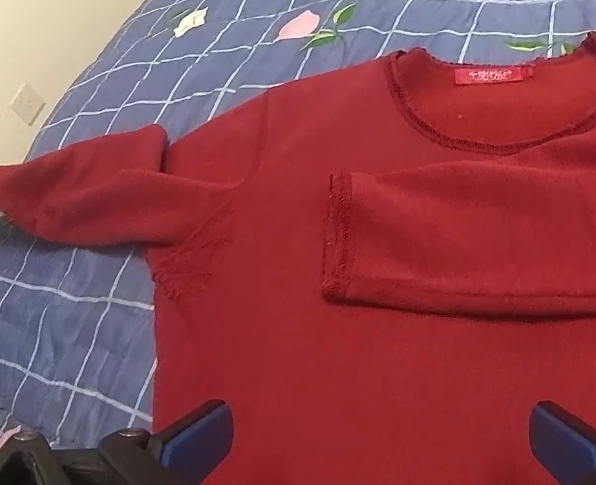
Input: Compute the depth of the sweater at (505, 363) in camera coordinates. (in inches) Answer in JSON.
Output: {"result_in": 8.0}
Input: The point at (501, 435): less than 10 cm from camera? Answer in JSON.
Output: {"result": false}
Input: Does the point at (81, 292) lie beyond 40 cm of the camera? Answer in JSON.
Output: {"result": false}
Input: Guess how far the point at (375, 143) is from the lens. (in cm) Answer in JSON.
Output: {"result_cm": 30.7}
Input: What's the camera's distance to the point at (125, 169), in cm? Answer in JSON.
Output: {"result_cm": 35.4}
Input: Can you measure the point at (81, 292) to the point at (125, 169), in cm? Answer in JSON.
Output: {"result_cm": 9.8}
